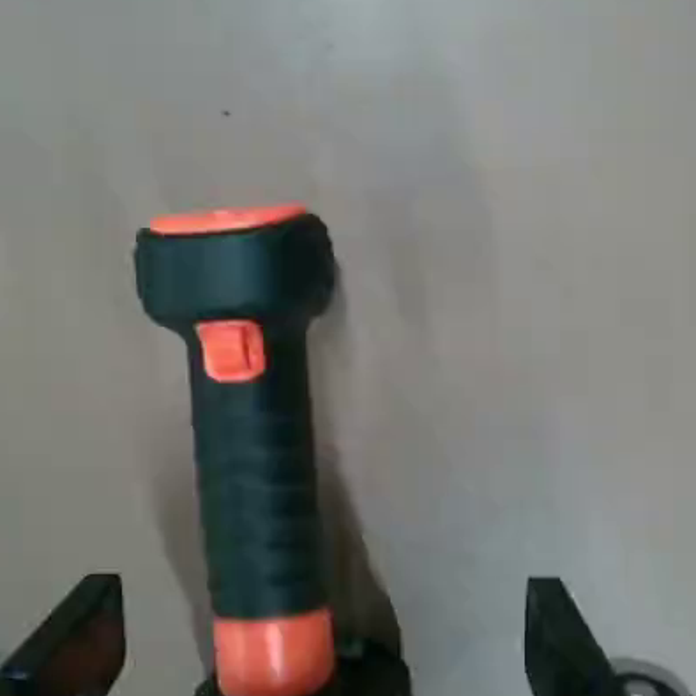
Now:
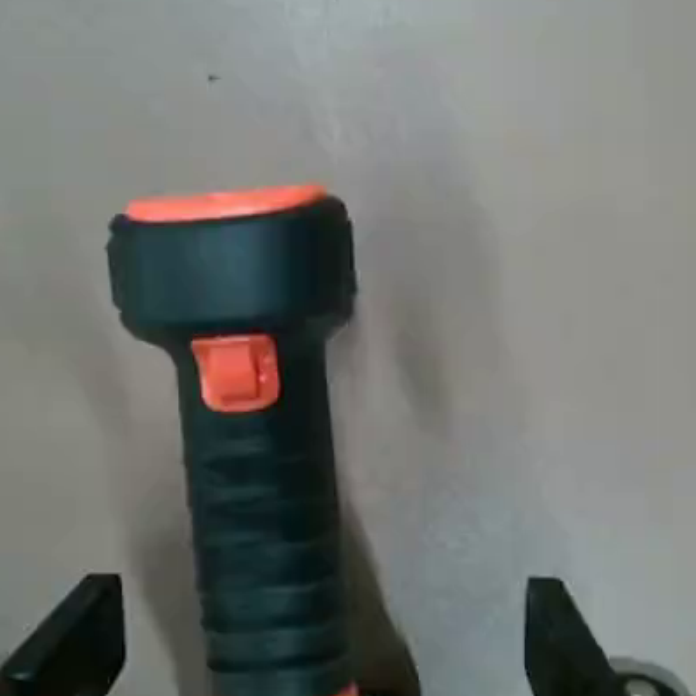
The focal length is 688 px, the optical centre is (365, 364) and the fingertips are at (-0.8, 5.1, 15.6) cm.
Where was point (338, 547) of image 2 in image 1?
[315, 495]
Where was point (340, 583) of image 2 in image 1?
[318, 528]
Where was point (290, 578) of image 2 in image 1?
[272, 518]
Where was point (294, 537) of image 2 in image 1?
[275, 482]
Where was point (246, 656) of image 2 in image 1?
[236, 579]
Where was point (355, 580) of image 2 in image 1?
[342, 536]
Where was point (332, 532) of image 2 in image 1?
[310, 482]
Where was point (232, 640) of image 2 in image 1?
[226, 564]
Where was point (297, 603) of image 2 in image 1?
[277, 538]
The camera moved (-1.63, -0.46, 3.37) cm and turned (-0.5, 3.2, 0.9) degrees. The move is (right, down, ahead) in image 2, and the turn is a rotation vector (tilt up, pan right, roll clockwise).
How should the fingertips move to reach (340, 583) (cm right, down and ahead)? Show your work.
In image 1: (318, 528)
Lens distortion: small
Corrected for the turn = (318, 528) rotated by (0.5, -3.2, -0.9) degrees = (282, 524)
Disparity in y = 524 - 583 = -59 px
Pixels from centre = 524 - 364 = 160 px
Depth = (focal length × move down - pixels from centre × move ahead) / disparity = (688 × (-0.46) - 160 × 3.37) / (-59) = (-316.48 - 539.2) / (-59) = -855.68 / (-59) = 14.5 cm
Right of the camera = (x - centre x) × depth / focal length = (340 - 365) × 14.5 / 688 = -0.5 cm
Down from the camera = (y - centre y) × depth / focal length = (583 - 364) × 14.5 / 688 = 4.6 cm
From the fingertips = (right, down, depth) - fingertips = (-0.5, 4.6, 14.5) - (-0.8, 5.1, 15.6) = (0.3, -0.5, -1.1) cm
Between the fingers? yes
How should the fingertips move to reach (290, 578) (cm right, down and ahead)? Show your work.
In image 1: (272, 518)
Lens distortion: small
Corrected for the turn = (272, 518) rotated by (0.5, -3.2, -0.9) degrees = (235, 515)
Disparity in y = 515 - 578 = -63 px
Pixels from centre = 515 - 364 = 151 px
Depth = (focal length × move down - pixels from centre × move ahead) / disparity = (688 × (-0.46) - 151 × 3.37) / (-63) = (-316.48 - 508.87) / (-63) = -825.35 / (-63) = 13.1 cm
Right of the camera = (x - centre x) × depth / focal length = (290 - 365) × 13.1 / 688 = -1.4 cm
Down from the camera = (y - centre y) × depth / focal length = (578 - 364) × 13.1 / 688 = 4.1 cm
From the fingertips = (right, down, depth) - fingertips = (-1.4, 4.1, 13.1) - (-0.8, 5.1, 15.6) = (-0.6, -1.0, -2.5) cm
Between the fingers? maybe
